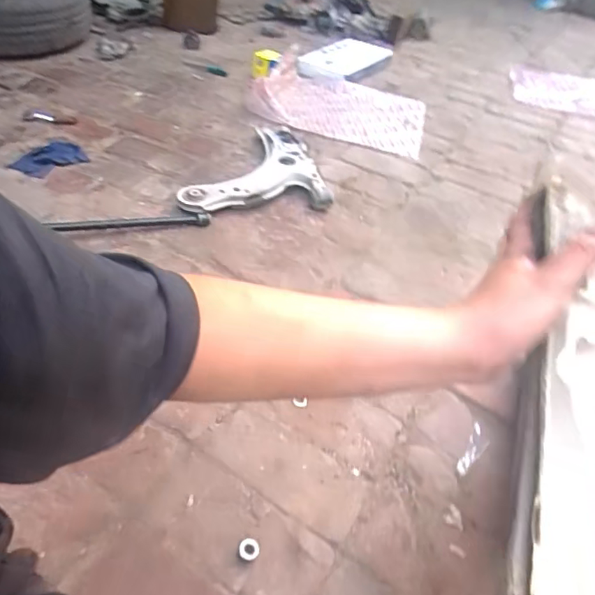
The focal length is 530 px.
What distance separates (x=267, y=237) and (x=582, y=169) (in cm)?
87.1

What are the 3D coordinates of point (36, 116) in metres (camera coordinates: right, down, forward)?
(-0.707, -0.490, 1.372)

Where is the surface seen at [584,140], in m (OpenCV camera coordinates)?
(0.829, -0.457, 1.648)

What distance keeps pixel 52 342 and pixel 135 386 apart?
0.088 m

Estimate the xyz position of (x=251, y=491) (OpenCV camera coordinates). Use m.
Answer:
(-0.064, 0.259, 0.704)

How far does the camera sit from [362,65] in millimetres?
1894

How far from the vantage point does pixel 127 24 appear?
196.6cm

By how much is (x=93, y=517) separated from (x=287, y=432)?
291mm

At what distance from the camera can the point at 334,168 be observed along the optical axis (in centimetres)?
141.1

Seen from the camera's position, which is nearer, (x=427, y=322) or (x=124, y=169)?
(x=427, y=322)

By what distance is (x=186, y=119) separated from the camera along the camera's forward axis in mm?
1538

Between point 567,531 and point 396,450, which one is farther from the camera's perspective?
point 396,450

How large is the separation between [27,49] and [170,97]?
515 mm

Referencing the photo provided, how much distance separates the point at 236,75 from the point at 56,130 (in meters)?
0.676

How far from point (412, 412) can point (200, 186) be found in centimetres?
66.8

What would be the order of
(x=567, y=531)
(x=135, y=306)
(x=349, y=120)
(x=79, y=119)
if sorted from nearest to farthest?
(x=135, y=306) → (x=567, y=531) → (x=79, y=119) → (x=349, y=120)

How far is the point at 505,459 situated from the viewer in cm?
83.0

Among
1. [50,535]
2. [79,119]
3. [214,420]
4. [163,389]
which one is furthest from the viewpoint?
[79,119]

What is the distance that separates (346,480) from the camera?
746mm

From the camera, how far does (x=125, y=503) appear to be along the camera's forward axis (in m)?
0.661

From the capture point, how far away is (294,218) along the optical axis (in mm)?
1224

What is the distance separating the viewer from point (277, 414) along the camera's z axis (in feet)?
2.650

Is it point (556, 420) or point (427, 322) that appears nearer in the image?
point (427, 322)
